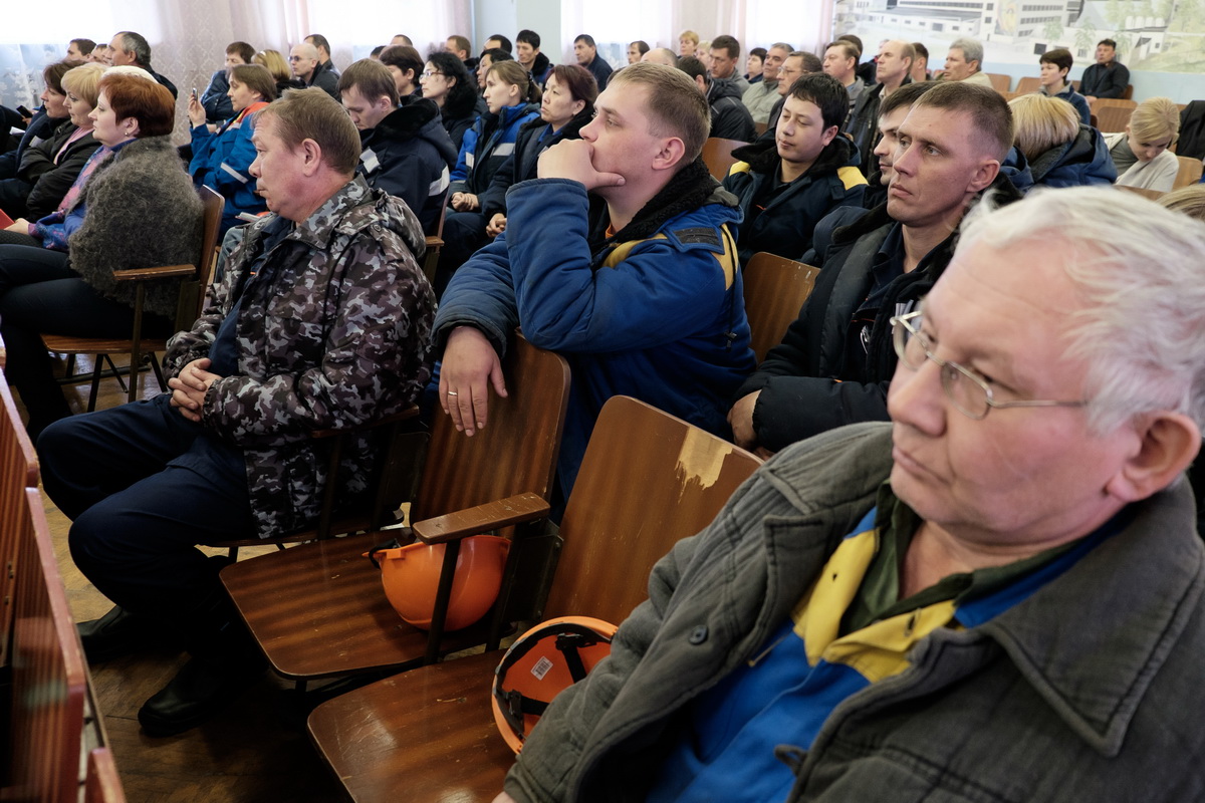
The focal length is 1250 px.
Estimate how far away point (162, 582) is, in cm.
212.5
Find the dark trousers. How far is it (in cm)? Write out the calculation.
Pixel: (149, 509)
Endpoints: (92, 413), (218, 627)
Span in the image = √((218 - 92)² + (627 - 413)²) = 248 px
Real span ≈ 43.0 cm
Distance = focal length · real span / span in the image = 1250 · 43.0 / 248 = 216.7 cm
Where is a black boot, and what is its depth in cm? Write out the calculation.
Pixel: (205, 681)
Endpoints: (147, 735), (252, 638)
Span in the image = √((252 - 147)² + (735 - 638)²) = 143 px
Real span ≈ 24.9 cm
Distance = focal length · real span / span in the image = 1250 · 24.9 / 143 = 217.7 cm
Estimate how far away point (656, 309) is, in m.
2.045
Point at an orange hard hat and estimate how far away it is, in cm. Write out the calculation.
Pixel: (424, 579)
Endpoints: (382, 584), (501, 574)
Span in the image = √((501 - 382)² + (584 - 574)²) = 119 px
Real span ≈ 18.4 cm
Distance = focal length · real span / span in the image = 1250 · 18.4 / 119 = 193.3 cm
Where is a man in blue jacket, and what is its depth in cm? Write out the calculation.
Pixel: (609, 272)
Endpoints: (561, 489), (695, 91)
Span in the image = √((695 - 561)² + (489 - 91)²) = 420 px
Real span ≈ 71.2 cm
Distance = focal length · real span / span in the image = 1250 · 71.2 / 420 = 211.9 cm
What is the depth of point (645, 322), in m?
2.047
